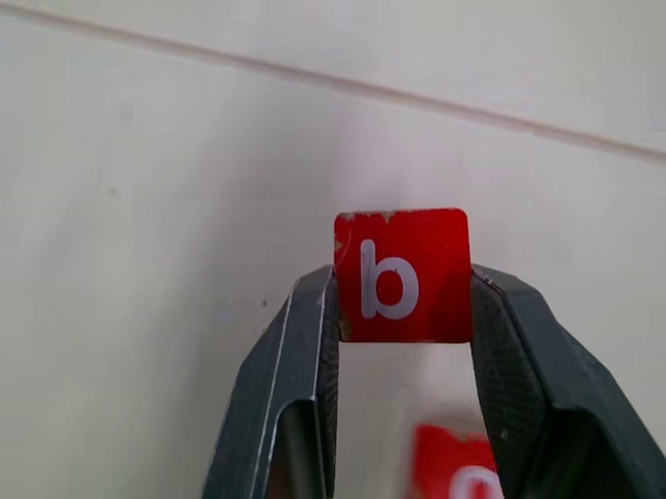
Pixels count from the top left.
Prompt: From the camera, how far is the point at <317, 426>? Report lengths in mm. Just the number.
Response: 63

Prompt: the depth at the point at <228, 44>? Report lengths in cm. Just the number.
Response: 15.4

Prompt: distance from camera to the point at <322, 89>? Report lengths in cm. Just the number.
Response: 14.9

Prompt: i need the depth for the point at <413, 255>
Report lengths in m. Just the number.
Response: 0.097

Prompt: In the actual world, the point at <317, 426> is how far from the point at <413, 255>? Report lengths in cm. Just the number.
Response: 4.8

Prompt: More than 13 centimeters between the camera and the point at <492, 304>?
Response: No.

